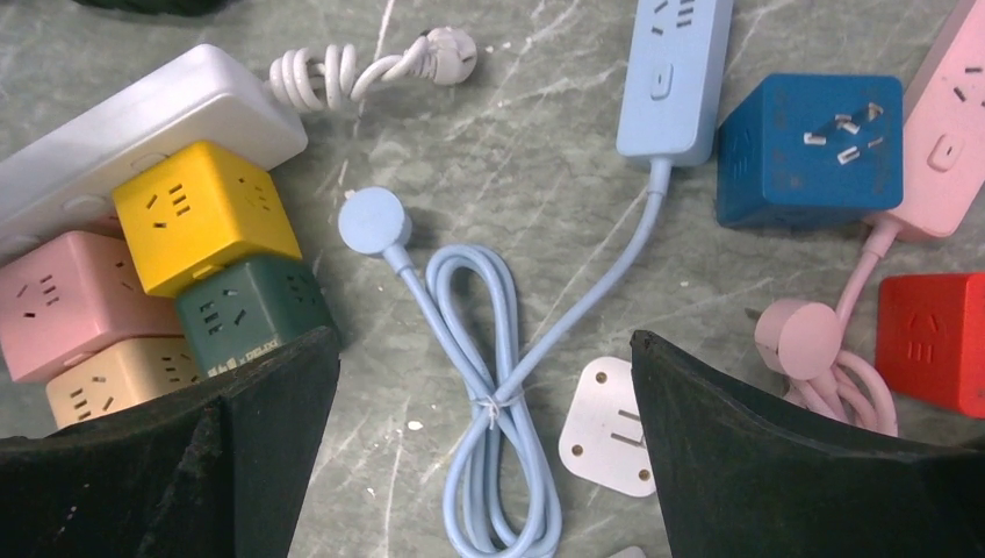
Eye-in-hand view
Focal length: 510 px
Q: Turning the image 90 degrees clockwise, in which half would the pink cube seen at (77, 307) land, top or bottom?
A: top
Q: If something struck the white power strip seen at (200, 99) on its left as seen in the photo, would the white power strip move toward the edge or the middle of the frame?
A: the middle
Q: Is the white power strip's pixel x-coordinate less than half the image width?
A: yes
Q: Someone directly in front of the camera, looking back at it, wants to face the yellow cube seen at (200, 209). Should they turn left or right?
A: right
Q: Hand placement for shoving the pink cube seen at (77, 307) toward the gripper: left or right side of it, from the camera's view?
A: left
